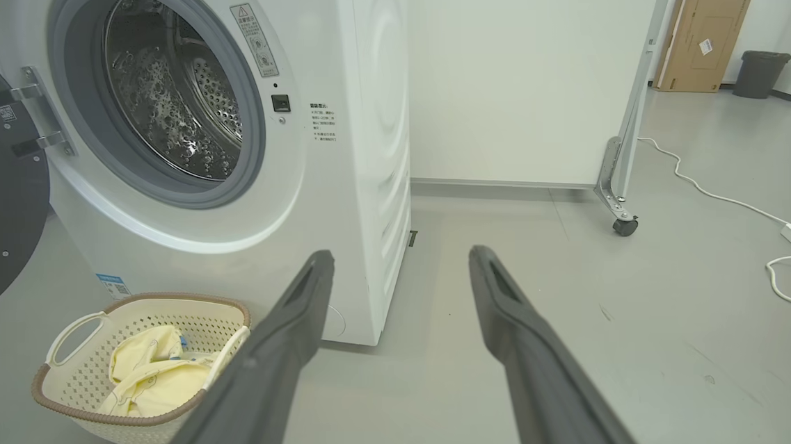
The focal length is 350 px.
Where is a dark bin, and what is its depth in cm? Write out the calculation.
Pixel: (758, 71)
Edge pixels: (740, 68), (777, 78)
Size in pixels = sqrt((777 - 740)^2 + (78 - 68)^2) = 38 px
Real size: about 25.8 cm
Depth = focal length * real size / size in pixels = 350 * 25.8 / 38 = 237.6 cm
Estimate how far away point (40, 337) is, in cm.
73.0
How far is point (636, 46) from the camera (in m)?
0.889
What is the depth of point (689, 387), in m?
0.576
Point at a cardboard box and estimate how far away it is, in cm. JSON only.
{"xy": [702, 37], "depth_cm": 234.9}
